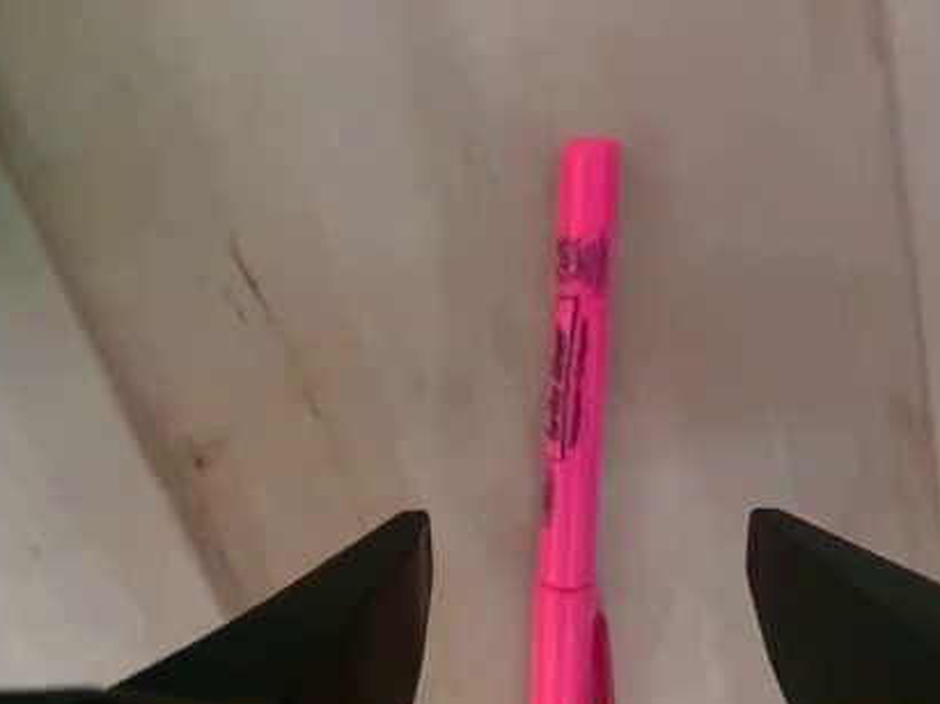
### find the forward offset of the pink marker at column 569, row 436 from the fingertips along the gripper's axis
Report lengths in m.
About 0.024m.

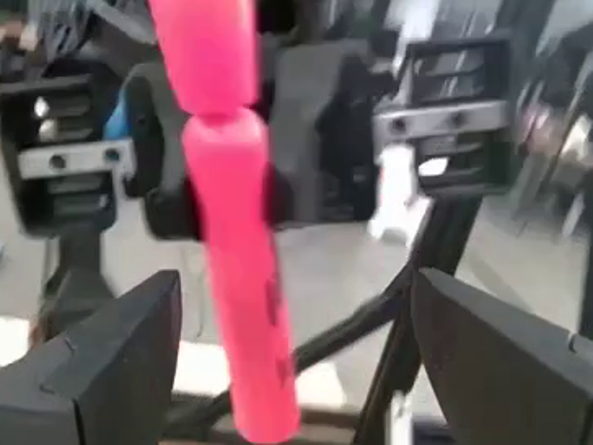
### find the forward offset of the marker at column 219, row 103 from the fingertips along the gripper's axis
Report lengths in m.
About 0.007m.

